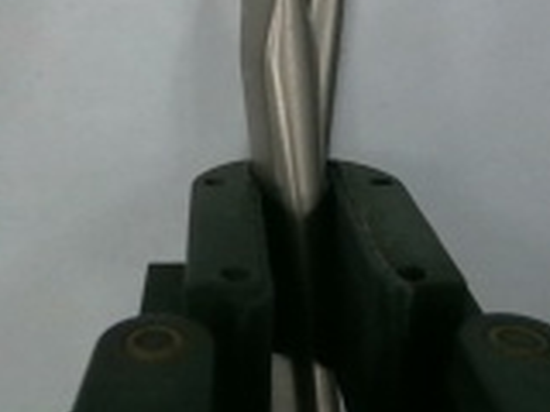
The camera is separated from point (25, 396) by 11.4 cm.
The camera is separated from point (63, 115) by 10.8 cm.
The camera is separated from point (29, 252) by 11.1 cm.
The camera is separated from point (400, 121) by 11.2 cm.
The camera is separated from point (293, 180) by 9.2 cm.
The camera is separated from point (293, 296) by 9.3 cm.
